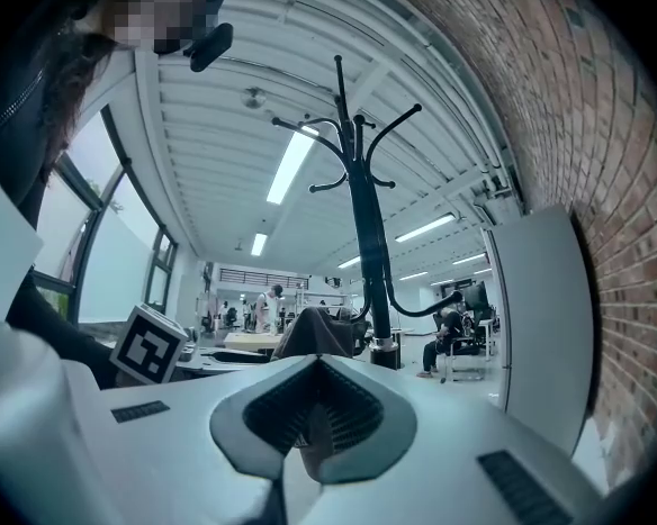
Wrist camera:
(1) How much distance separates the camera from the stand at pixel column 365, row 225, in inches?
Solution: It's roughly 12.3 inches from the lens.
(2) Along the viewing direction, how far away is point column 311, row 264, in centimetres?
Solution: I'd estimate 417.9 centimetres.
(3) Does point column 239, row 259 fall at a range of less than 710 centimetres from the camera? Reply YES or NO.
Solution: YES
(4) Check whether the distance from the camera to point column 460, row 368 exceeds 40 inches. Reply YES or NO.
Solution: YES
